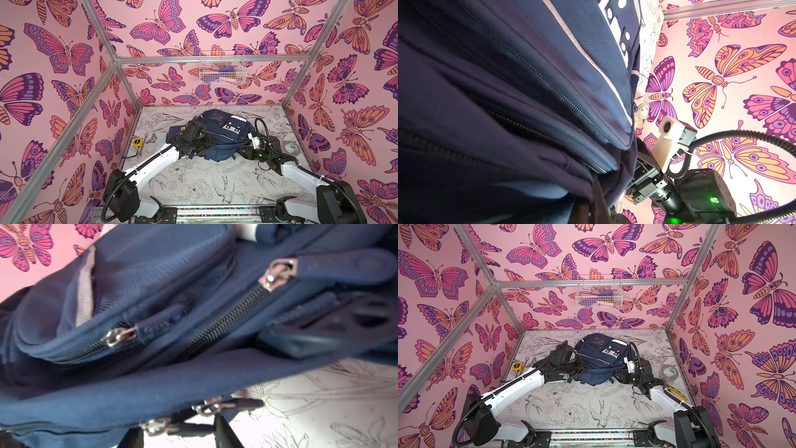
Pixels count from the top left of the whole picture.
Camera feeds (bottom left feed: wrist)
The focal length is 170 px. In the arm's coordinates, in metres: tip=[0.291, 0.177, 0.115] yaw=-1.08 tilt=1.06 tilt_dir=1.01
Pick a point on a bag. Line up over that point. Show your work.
Bag: at (149, 313)
Going straight down, the gripper lands at: (176, 426)
Offset right in the picture ≈ 0.002 m
Offset up in the picture ≈ 0.056 m
Picture right, in the arm's axes = (cos(yaw), sin(yaw)) = (cos(-1.08), sin(-1.08)) = (0.471, -0.882)
Picture up, in the arm's axes = (-sin(yaw), cos(yaw)) = (0.882, 0.471)
Move = offset right × picture right + offset up × picture up = 0.002 × (0.471, -0.882) + 0.056 × (0.882, 0.471) = (0.050, 0.025) m
Goal = tip + move = (0.291, 0.177) + (0.050, 0.025) = (0.341, 0.202) m
Length of the move = √(0.050² + 0.025²) = 0.056 m
Lined up already (within 0.02 m)? 0.056 ≥ 0.02, so no
